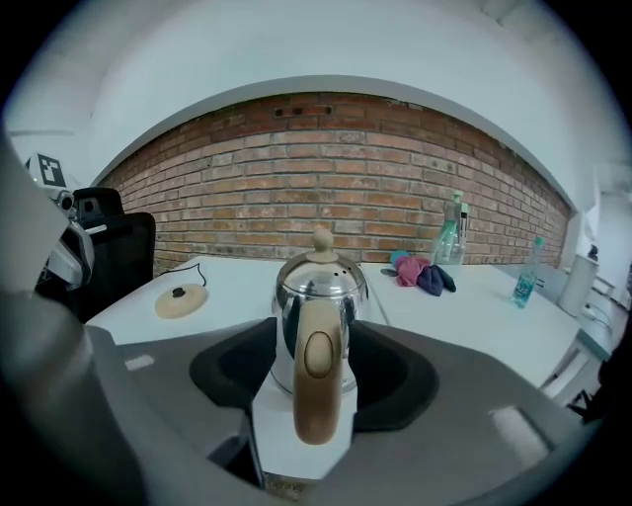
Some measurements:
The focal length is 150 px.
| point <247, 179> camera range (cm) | 57.0 |
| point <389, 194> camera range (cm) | 54.3 |
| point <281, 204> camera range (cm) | 58.8 |
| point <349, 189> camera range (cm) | 55.3 |
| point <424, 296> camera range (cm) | 36.9 |
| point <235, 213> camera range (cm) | 61.2 |
